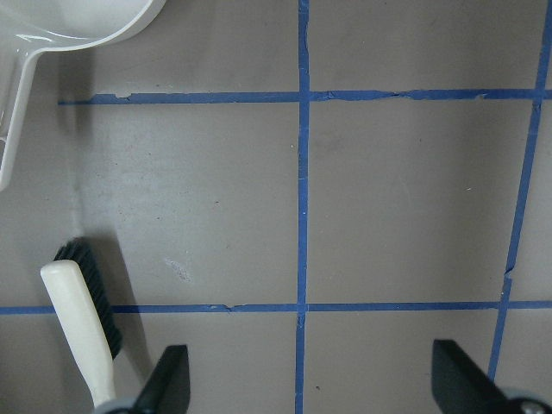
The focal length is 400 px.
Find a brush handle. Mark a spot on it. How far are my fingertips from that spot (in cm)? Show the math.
Where the fingertips would meet: at (307, 351), depth ≈ 16.0 cm
Brush handle: at (62, 276), depth ≈ 39.7 cm
Ahead = object depth − fingertip depth = 39.7 − 16.0 = 23.7 cm
Right of the fingertips ≈ -22.5 cm
Down from the fingertips ≈ 1.1 cm
Straight-line distance = √(ahead² + right² + down²) = √(23.7² + (-22.5)² + 1.1²) = 32.7 cm
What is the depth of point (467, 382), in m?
0.117
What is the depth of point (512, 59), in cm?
39.5
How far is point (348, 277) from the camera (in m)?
0.463
